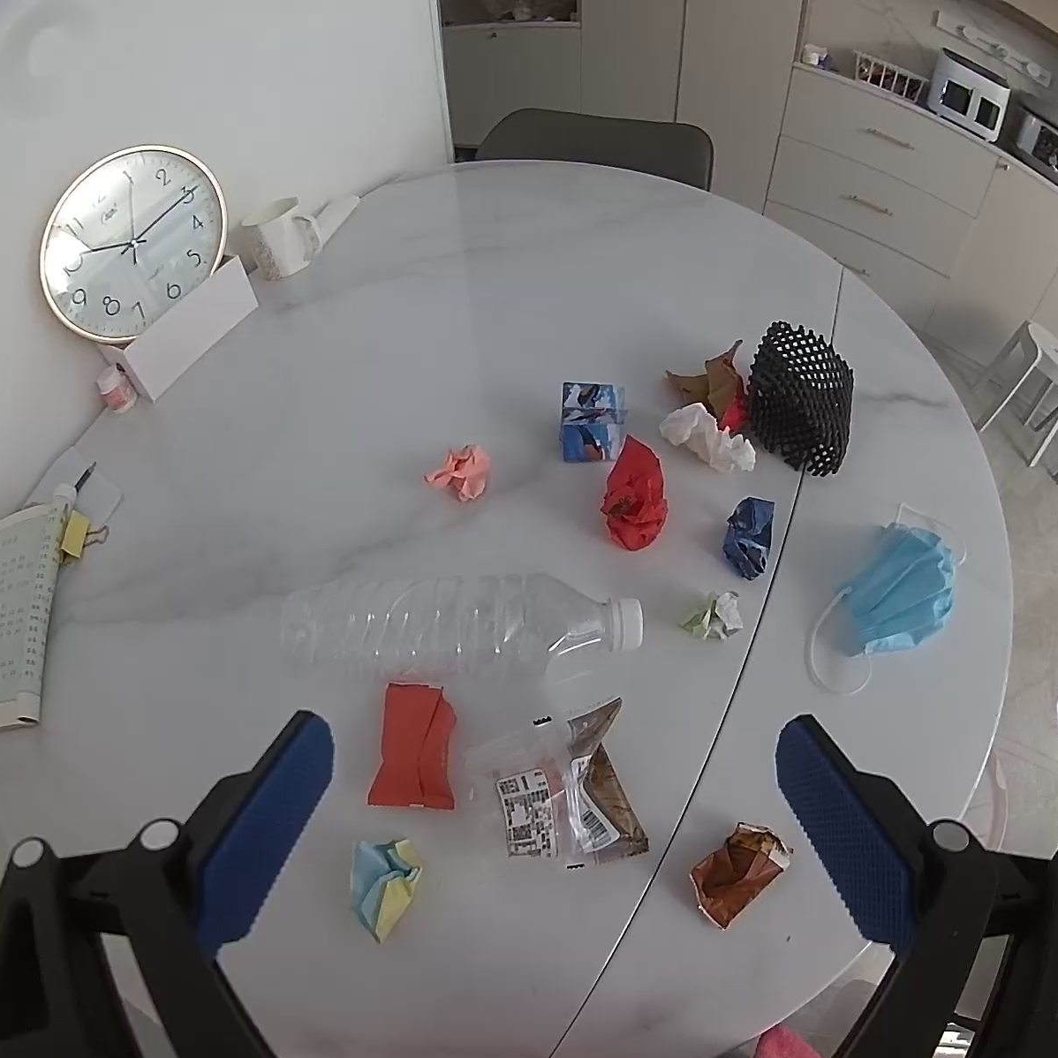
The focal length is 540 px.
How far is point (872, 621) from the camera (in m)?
0.336
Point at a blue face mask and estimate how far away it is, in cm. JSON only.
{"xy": [898, 600], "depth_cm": 33.0}
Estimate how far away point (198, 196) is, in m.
0.442
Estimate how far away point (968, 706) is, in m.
0.325
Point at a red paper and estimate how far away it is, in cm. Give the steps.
Position in the image: (633, 504)
Edge pixels: (625, 547), (649, 449)
Size in pixels = √((649 - 625)² + (547 - 449)²) = 101 px
Real size ≈ 7.2 cm
Depth = focal length · real size / size in pixels = 540 · 7.2 / 101 = 38.5 cm
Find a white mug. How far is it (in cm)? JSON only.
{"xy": [285, 237], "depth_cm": 55.6}
